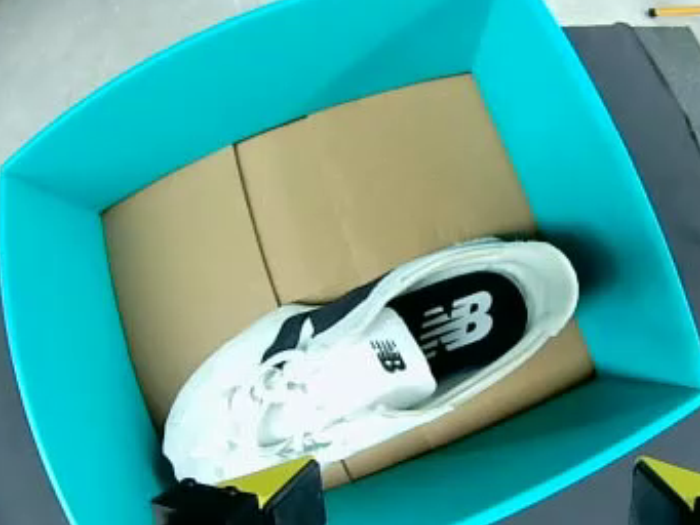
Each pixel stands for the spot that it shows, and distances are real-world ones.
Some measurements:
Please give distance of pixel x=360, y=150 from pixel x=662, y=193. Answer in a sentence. From pixel x=360, y=150 to pixel x=662, y=193 it is 275mm.
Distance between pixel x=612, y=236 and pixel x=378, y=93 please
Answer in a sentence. Between pixel x=612, y=236 and pixel x=378, y=93, the distance is 222mm.
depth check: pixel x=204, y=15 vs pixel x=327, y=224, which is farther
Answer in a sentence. Measured from the camera, the farther of pixel x=204, y=15 and pixel x=327, y=224 is pixel x=204, y=15.
